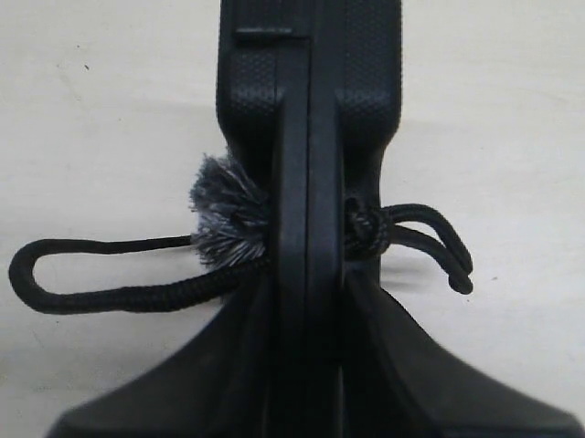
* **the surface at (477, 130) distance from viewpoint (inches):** 14.4
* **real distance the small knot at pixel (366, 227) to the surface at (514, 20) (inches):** 13.3
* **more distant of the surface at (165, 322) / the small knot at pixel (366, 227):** surface at (165, 322)
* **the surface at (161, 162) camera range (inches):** 14.1
